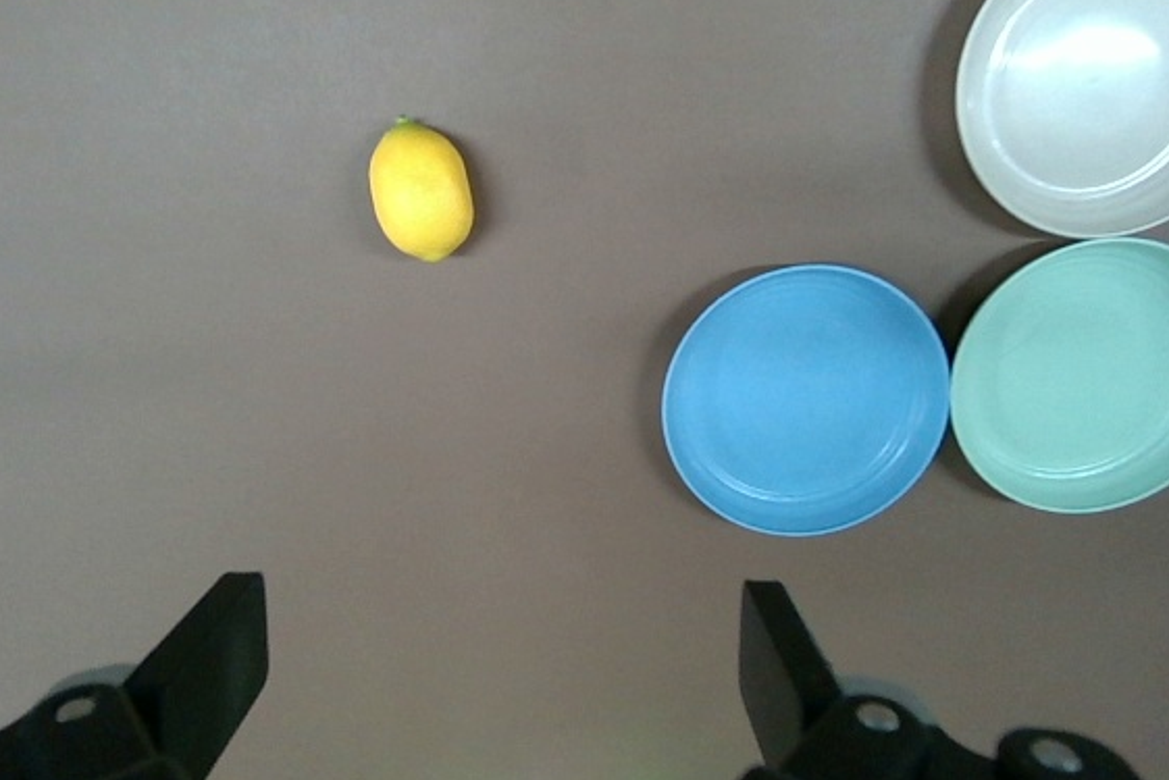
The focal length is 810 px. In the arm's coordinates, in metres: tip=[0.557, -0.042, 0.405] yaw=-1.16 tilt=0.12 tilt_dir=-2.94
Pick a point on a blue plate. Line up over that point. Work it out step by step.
Blue plate: at (806, 383)
Going straight down, the gripper lands at: (555, 284)
Gap right in the picture: about 0.176 m
Gap up in the picture: about -0.072 m
Picture right, in the arm's axes = (cos(yaw), sin(yaw)) = (cos(-1.16), sin(-1.16)) = (0.399, -0.917)
Picture up, in the arm's axes = (-sin(yaw), cos(yaw)) = (0.917, 0.399)
Move = gap right * picture right + gap up * picture up = 0.176 * (0.399, -0.917) + (-0.072) * (0.917, 0.399) = (0.004, -0.190) m
New position = tip + move = (0.557, -0.042) + (0.004, -0.190) = (0.561, -0.232) m
Length of the move = sqrt(0.004^2 + (-0.190)^2) = 0.190 m
Lined up before the move (within 0.02 m)? 0.190 >= 0.02, so no
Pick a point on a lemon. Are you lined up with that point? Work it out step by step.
Lemon: at (417, 169)
Going straight down, the gripper lands at: (555, 284)
Gap right in the picture: about -0.082 m
Gap up in the picture: about 0.083 m
Picture right, in the arm's axes = (cos(yaw), sin(yaw)) = (cos(-1.16), sin(-1.16)) = (0.399, -0.917)
Picture up, in the arm's axes = (-sin(yaw), cos(yaw)) = (0.917, 0.399)
Move = gap right * picture right + gap up * picture up = -0.082 * (0.399, -0.917) + 0.083 * (0.917, 0.399) = (0.043, 0.108) m
New position = tip + move = (0.557, -0.042) + (0.043, 0.108) = (0.600, 0.066) m
Length of the move = sqrt(0.043^2 + 0.108^2) = 0.116 m
Lined up (within 0.02 m)? 0.116 >= 0.02, so no
